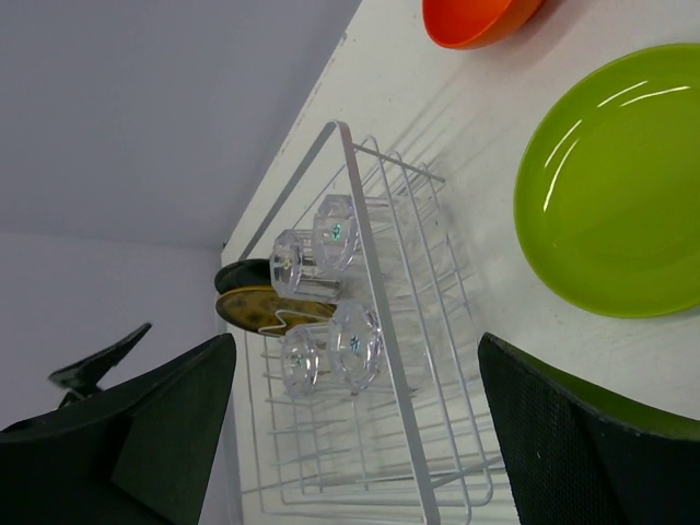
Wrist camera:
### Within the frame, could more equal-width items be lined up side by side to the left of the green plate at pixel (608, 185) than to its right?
Yes

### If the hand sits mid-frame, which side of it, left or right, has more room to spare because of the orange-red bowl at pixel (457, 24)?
Left

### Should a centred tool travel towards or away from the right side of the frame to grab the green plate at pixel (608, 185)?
Towards

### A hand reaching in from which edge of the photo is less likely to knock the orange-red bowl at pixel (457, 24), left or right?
Left

